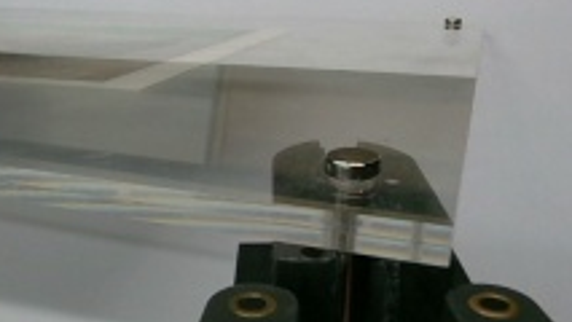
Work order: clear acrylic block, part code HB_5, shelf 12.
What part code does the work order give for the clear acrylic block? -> HB_5
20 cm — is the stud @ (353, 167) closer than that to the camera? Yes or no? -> Yes.
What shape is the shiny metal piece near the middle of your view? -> It is a short, round cylinder with a flat top.
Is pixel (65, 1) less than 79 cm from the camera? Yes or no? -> Yes.
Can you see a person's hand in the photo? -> No, there is no hand in view.
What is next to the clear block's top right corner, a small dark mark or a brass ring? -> A small dark mark is by the top right corner of the clear block.
